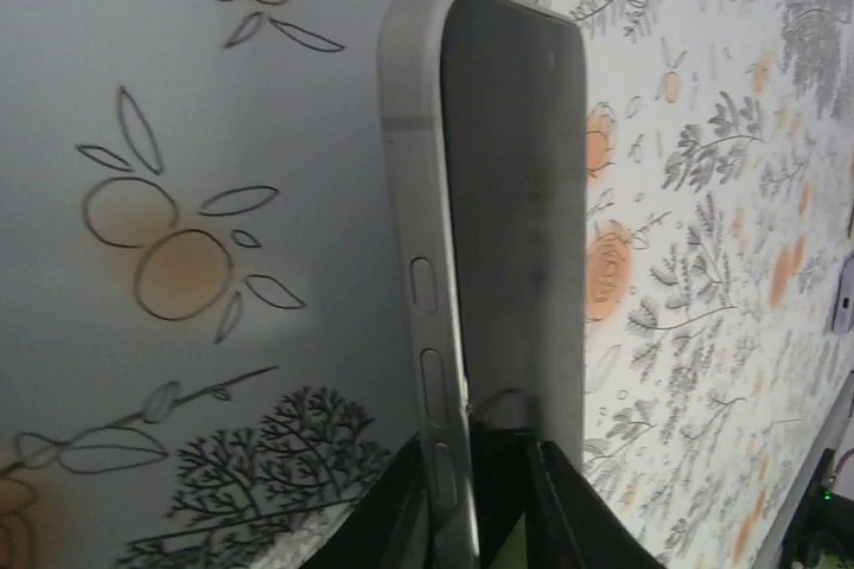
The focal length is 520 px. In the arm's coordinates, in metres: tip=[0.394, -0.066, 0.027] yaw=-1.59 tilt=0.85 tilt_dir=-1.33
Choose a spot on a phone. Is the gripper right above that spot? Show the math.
Phone: at (508, 213)
Where the gripper would land: (484, 468)
Offset right in the picture ≈ 0.012 m
Offset up in the picture ≈ 0.045 m
Picture right, in the arm's axes = (cos(yaw), sin(yaw)) = (cos(-1.59), sin(-1.59)) = (-0.019, -1.000)
Picture up, in the arm's axes = (-sin(yaw), cos(yaw)) = (1.000, -0.019)
Move = offset right × picture right + offset up × picture up = 0.012 × (-0.019, -1.000) + 0.045 × (1.000, -0.019) = (0.045, -0.013) m
Goal = tip + move = (0.394, -0.066) + (0.045, -0.013) = (0.439, -0.079) m
Length of the move = √(0.045² + (-0.013)²) = 0.047 m
Lined up (within 0.02 m)? 0.047 ≥ 0.02, so no
